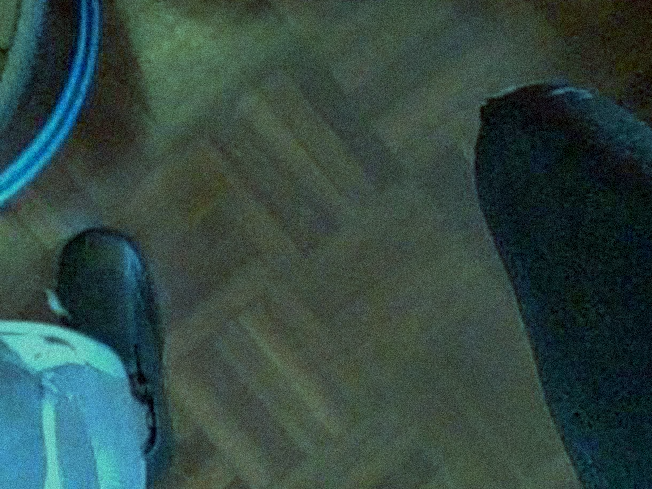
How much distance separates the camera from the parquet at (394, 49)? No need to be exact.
670 mm
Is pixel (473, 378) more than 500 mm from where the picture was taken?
Yes
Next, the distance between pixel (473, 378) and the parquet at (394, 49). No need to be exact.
265 mm
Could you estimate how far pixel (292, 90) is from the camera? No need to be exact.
668 mm
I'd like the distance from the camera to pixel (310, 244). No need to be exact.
684 mm
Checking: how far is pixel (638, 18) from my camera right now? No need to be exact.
685 mm
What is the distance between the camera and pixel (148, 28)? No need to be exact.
655 mm
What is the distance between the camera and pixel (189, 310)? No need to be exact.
685 mm
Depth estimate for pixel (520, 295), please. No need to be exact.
94 mm
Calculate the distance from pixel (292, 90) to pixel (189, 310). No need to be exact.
191 mm
